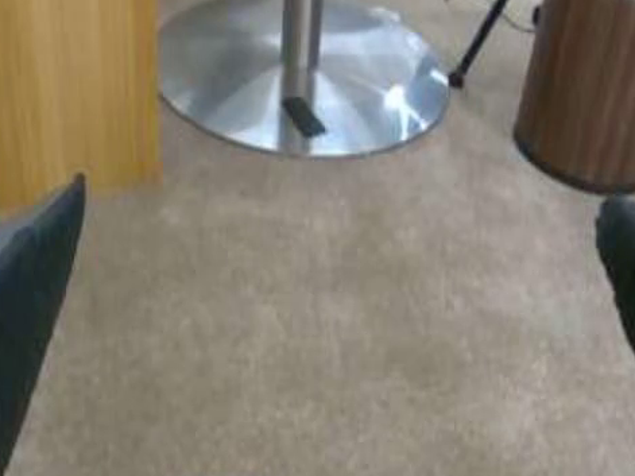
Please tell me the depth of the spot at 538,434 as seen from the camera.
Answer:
about 679 millimeters
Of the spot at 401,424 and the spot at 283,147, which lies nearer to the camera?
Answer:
the spot at 401,424
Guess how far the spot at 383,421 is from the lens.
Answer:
about 673 millimeters
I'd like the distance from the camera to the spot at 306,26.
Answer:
about 1143 millimeters
